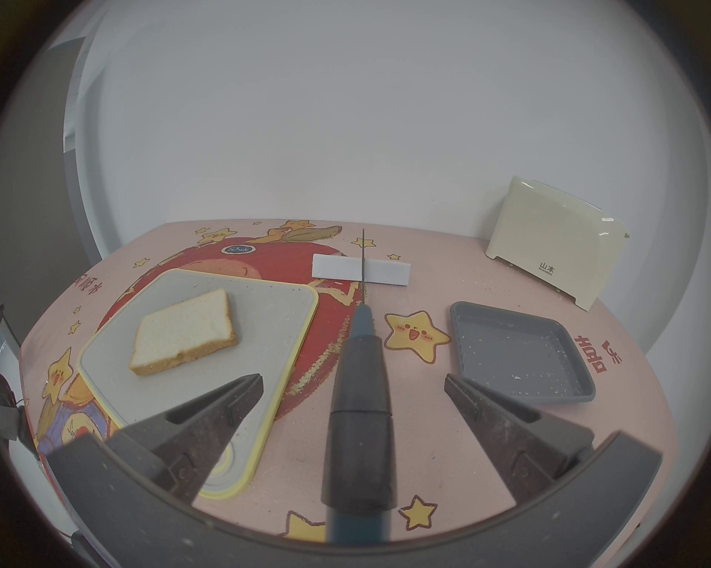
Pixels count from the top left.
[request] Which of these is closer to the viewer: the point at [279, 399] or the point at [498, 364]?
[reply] point at [279, 399]
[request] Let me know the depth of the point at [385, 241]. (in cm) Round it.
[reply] 31
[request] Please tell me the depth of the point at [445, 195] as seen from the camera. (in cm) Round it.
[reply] 34
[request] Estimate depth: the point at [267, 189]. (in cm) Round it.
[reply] 36
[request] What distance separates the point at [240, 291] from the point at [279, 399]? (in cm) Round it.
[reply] 13
